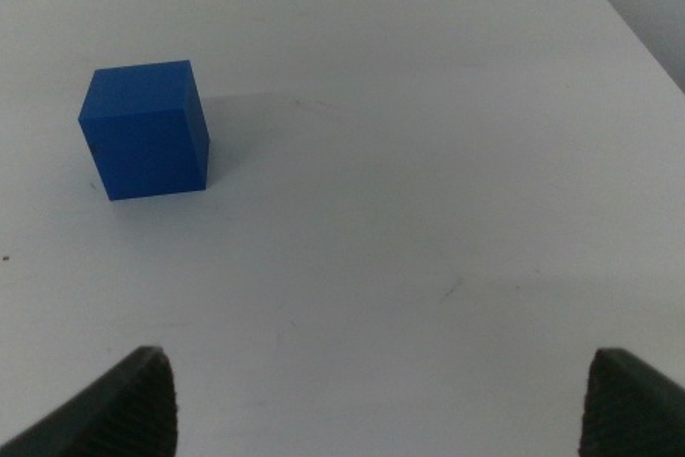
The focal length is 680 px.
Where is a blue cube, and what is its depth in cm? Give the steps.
Pixel: (146, 133)
Opposite edges: (136, 65), (151, 196)
Span in the image = √((151 - 136)² + (196 - 65)²) = 132 px
Physical span ≈ 7.2 cm
Distance = focal length · physical span / span in the image = 680 · 7.2 / 132 = 37.1 cm
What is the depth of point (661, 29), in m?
0.64
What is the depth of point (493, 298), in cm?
29.8
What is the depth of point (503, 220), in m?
0.34
